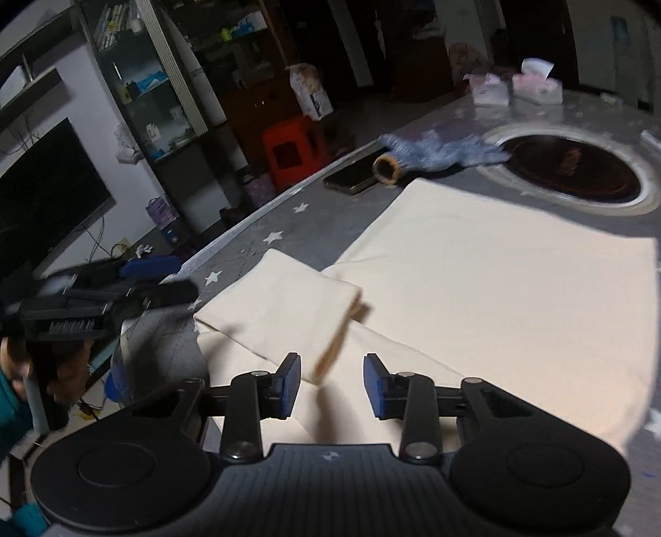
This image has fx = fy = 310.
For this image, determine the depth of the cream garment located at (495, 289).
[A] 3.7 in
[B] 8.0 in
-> [B]
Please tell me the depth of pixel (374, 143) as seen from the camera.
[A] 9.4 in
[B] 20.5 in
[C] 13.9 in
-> [B]
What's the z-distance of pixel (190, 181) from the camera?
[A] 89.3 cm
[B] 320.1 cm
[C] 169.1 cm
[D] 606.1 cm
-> [C]
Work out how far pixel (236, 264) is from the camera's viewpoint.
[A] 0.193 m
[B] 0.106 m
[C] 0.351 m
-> [C]
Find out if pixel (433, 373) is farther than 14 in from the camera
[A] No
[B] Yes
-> [A]
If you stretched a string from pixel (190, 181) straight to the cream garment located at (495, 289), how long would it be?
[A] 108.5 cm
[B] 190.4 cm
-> [B]
